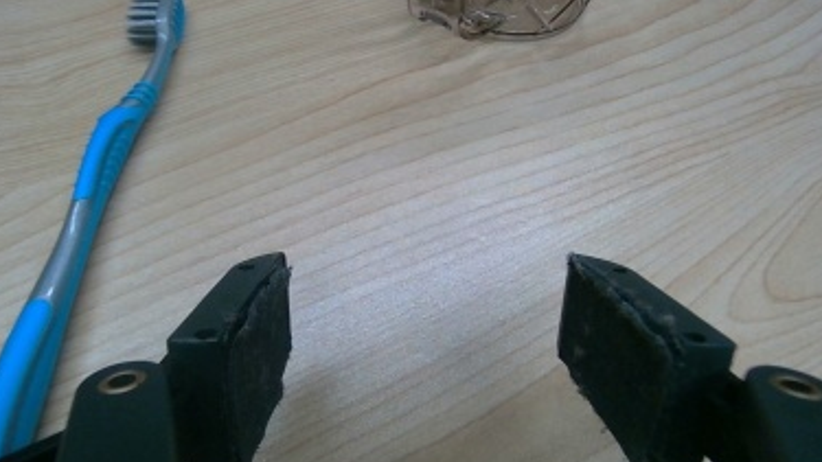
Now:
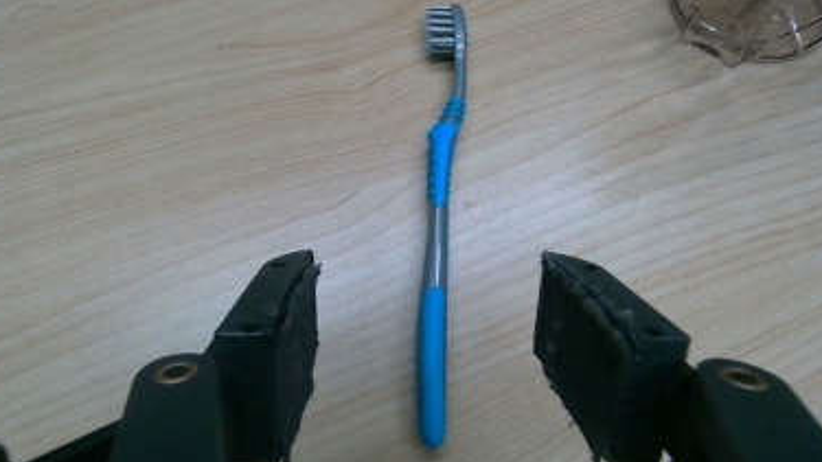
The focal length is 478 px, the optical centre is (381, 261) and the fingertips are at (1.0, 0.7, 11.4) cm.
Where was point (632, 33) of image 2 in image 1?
[380, 18]
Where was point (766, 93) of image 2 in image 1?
[516, 69]
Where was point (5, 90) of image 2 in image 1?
out of view
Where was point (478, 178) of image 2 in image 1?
[167, 170]
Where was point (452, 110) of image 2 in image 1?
[135, 93]
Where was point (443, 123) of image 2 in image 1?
[120, 107]
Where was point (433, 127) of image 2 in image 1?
[107, 112]
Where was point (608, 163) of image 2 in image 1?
[328, 145]
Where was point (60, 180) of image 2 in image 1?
out of view
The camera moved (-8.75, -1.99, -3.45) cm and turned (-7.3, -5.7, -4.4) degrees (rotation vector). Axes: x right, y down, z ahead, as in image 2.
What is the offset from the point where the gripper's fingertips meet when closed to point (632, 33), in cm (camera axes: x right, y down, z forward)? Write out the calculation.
Match in image 1: (380, 18)
Lens distortion: small
Corrected for the turn = (380, 18) rotated by (7.3, 5.7, 4.4) degrees = (452, -64)
Shift in x = 452 - 632 = -180 px
Pixels from centre = 452 - 381 = 71 px
Depth = (focal length * move right - pixels from centre * move ahead) / shift = (478 * (-8.75) - 71 * (-3.45)) / (-180) = (-4182.5 - (-244.95)) / (-180) = -3937.55 / (-180) = 21.9 cm
Right of the camera ≈ 11.6 cm
Down from the camera ≈ -10.6 cm
Offset = (right, down, depth) - fingertips = (11.6, -10.6, 21.9) - (1.0, 0.7, 11.4) = (10.6, -11.3, 10.5) cm
Is that point where the fingertips would close? no
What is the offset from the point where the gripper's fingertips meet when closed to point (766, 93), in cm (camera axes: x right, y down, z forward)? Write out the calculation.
Match in image 1: (516, 69)
Lens distortion: small
Corrected for the turn = (516, 69) rotated by (7.3, 5.7, 4.4) degrees = (598, -1)
Shift in x = 598 - 766 = -168 px
Pixels from centre = 598 - 381 = 217 px
Depth = (focal length * move right - pixels from centre * move ahead) / shift = (478 * (-8.75) - 217 * (-3.45)) / (-168) = (-4182.5 - (-748.65)) / (-168) = -3433.85 / (-168) = 20.4 cm
Right of the camera ≈ 16.6 cm
Down from the camera ≈ -7.3 cm
Offset = (right, down, depth) - fingertips = (16.6, -7.3, 20.4) - (1.0, 0.7, 11.4) = (15.6, -8.0, 9.0) cm
Is that point where the fingertips would close? no
